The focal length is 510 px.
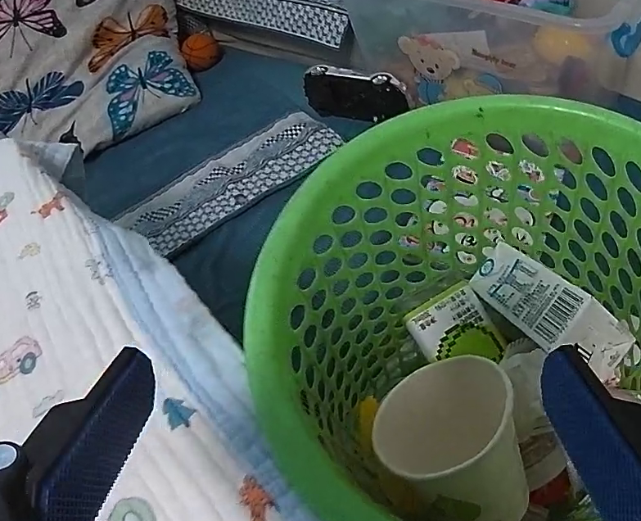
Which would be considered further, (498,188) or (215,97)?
(215,97)

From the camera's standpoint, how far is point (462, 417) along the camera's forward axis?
217mm

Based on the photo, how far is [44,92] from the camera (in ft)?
2.94

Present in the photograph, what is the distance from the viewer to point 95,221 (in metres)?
0.32

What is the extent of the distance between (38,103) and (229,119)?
42.2 centimetres

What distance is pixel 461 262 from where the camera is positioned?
365mm

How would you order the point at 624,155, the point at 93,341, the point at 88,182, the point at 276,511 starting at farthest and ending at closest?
the point at 88,182, the point at 624,155, the point at 93,341, the point at 276,511

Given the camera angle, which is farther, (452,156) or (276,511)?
(452,156)

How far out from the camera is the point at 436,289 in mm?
355

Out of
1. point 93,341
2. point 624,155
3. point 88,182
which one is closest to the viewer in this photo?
point 93,341

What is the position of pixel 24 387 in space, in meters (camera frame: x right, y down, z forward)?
(-0.156, 0.071, 0.229)

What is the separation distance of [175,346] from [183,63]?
3.136 feet

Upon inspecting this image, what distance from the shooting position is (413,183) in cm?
30.8

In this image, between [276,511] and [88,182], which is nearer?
[276,511]

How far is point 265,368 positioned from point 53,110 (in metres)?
0.94

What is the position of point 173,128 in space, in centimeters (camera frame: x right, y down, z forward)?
(-28.9, -25.3, 93.3)

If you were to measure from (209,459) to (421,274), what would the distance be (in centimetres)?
22.3

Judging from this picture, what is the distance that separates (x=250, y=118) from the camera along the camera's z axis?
89.1 cm

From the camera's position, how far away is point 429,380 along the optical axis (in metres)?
0.25

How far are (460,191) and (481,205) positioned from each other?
21mm

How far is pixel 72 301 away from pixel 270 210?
0.47 metres

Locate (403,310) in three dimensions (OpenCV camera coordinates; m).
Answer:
(0.060, 0.037, 0.363)

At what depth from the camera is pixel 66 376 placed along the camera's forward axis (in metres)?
0.23
